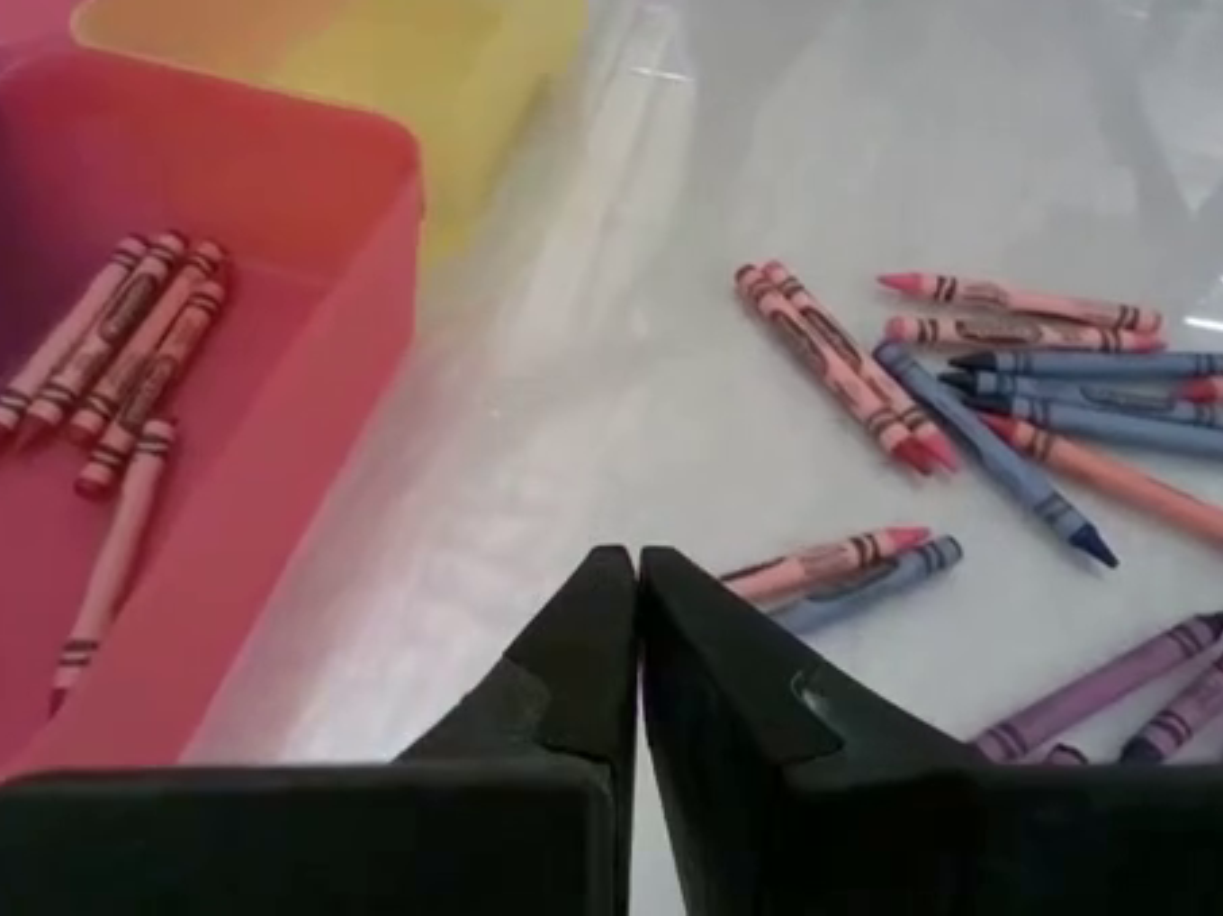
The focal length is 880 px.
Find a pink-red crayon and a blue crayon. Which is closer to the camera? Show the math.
Pink-red crayon: pixel (943, 290), depth ~ 29.8 cm
Blue crayon: pixel (1016, 474), depth ~ 25.8 cm
Comparison: 25.8 < 29.8
Answer: blue crayon
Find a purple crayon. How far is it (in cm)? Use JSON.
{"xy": [1208, 695], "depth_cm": 22.2}
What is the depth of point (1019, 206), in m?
0.34
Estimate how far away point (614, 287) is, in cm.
30.4
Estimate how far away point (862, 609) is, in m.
0.24
